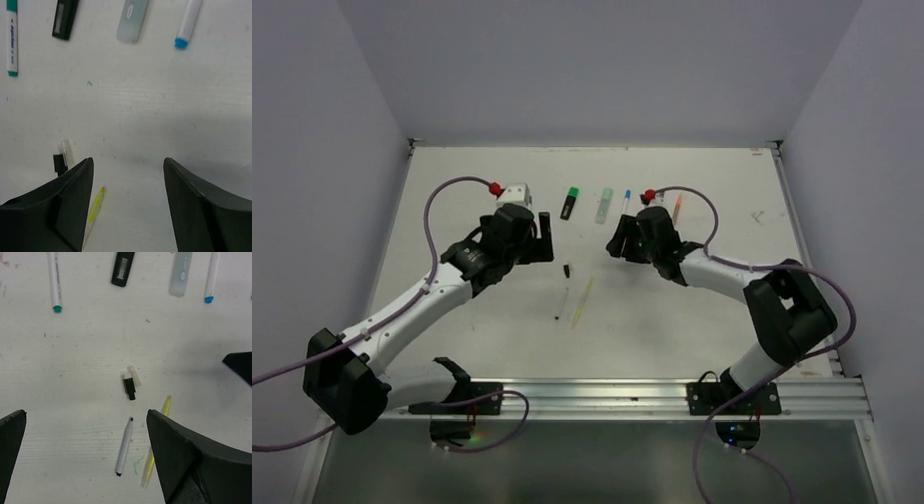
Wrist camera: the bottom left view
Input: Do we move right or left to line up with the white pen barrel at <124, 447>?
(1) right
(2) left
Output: 1
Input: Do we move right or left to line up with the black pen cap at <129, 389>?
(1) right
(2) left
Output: 1
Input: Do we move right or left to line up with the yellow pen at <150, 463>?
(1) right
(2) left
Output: 1
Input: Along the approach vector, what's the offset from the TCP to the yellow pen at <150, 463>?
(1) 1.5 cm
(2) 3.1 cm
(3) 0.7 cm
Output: 2
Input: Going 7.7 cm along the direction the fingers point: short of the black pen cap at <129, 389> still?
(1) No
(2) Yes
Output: 2
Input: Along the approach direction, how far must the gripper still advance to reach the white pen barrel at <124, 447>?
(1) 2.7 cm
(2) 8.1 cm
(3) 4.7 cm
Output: 3
